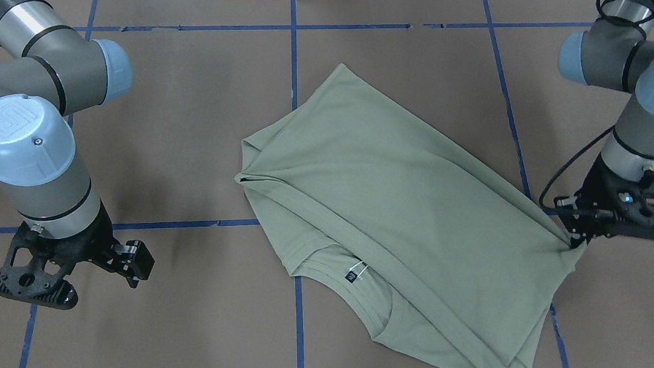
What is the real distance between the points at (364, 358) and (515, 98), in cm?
55.4
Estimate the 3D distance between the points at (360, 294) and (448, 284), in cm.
13.9
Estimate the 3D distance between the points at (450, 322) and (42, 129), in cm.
61.7
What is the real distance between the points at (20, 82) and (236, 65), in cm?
47.0
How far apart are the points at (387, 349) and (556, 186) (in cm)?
40.7
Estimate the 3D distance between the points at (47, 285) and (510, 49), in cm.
88.8
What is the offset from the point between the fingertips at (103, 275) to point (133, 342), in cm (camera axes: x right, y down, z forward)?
1.9, 11.3, 5.6
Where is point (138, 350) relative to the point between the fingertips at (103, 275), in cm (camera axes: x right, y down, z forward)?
2.7, 12.5, 5.2
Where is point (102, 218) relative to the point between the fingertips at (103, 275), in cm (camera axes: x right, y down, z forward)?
5.3, -9.4, -12.2
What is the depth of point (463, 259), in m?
0.810
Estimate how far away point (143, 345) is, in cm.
74.7
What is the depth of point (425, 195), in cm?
85.1
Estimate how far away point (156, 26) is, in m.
0.985
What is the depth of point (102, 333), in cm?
75.0
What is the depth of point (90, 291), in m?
0.777
